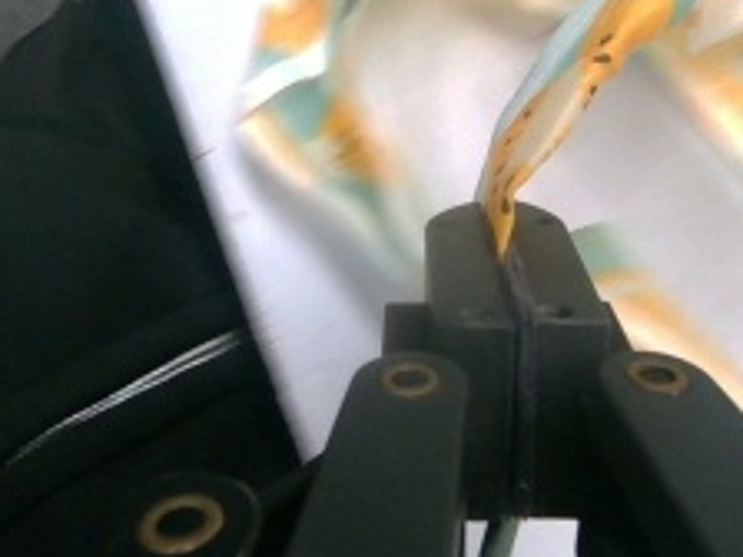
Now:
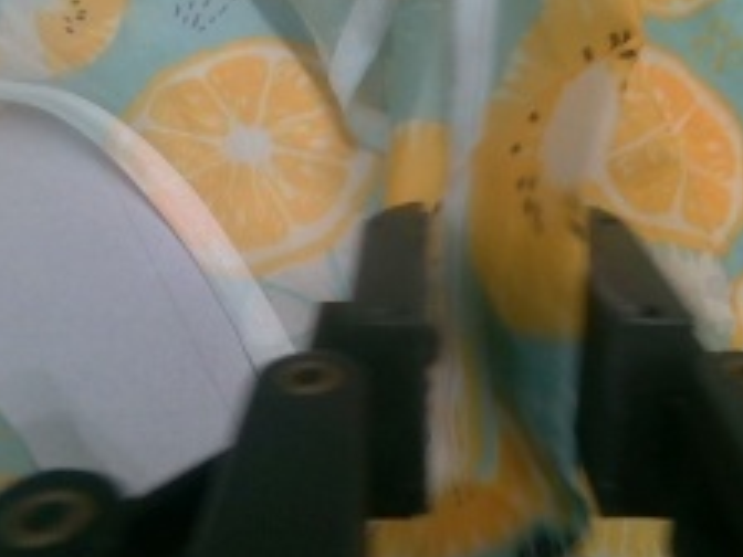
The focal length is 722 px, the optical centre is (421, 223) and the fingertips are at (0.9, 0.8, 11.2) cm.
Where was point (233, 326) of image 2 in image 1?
out of view
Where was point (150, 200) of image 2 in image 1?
[678, 105]
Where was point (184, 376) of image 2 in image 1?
[724, 233]
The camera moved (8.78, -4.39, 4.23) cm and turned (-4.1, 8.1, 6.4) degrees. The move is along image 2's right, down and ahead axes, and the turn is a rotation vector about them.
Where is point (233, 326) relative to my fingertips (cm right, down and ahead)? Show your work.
Match in image 1: out of view, so can't triangulate
Depth by eye ≈ 13.3 cm
Right of the camera = (x - centre x) · depth / focal length = (233 - 421) · 13.3 / 722 = -3.5 cm
Down from the camera = (y - centre y) · depth / focal length = (326 - 223) · 13.3 / 722 = 1.9 cm
From the fingertips = (right, down, depth) - fingertips = (-3.5, 1.9, 13.3) - (0.9, 0.8, 11.2) = (-4.4, 1.1, 2.1) cm
Between the fingers? no
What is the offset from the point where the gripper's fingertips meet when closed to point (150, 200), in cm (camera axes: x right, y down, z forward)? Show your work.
Match in image 1: (678, 105)
Lens distortion: small
Without the rotation = (678, 105) rotated by (4.1, -8.1, -6.4) degrees = (554, 35)
Parallax in x = 554 - 150 = 404 px
Pixels from centre = 554 - 421 = 133 px
Depth = (focal length · move right - pixels from centre · move ahead) / parallax = (722 · 8.78 - 133 · 4.23) / 404 = (6339.16 - 562.59) / 404 = 5776.57 / 404 = 14.3 cm
Right of the camera = (x - centre x) · depth / focal length = (150 - 421) · 14.3 / 722 = -5.4 cm
Down from the camera = (y - centre y) · depth / focal length = (200 - 223) · 14.3 / 722 = -0.5 cm
From the fingertips = (right, down, depth) - fingertips = (-5.4, -0.5, 14.3) - (0.9, 0.8, 11.2) = (-6.3, -1.3, 3.1) cm
Between the fingers? no
